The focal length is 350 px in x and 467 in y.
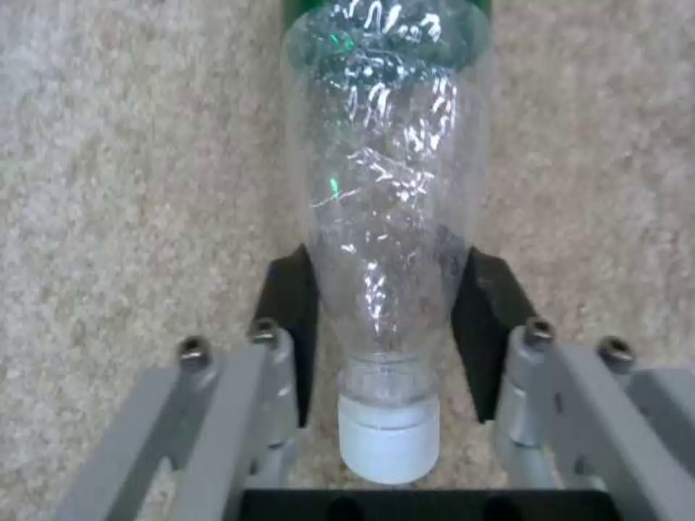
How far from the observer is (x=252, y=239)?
0.13 meters

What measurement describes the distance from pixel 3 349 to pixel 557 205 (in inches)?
8.18

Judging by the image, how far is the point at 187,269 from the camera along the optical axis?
0.428 feet

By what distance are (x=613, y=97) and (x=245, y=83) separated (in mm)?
138

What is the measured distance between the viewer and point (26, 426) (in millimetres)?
128

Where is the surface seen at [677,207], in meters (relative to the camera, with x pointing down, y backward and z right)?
(-0.015, -0.131, 0.122)

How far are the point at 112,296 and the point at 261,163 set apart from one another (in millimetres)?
66

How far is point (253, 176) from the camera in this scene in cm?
13.2

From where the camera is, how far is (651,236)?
13.1 centimetres

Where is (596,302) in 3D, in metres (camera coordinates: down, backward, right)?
(0.011, -0.130, 0.092)

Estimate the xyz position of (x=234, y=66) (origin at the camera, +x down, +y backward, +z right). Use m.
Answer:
(-0.055, -0.131, -0.043)

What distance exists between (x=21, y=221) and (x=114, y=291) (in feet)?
0.13

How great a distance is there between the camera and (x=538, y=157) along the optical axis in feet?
0.43

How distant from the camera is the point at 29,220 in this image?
130 millimetres

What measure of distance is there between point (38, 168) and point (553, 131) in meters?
0.19

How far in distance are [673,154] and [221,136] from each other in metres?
0.17

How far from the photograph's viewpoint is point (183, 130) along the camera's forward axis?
13.0 cm

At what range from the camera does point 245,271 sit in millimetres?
131
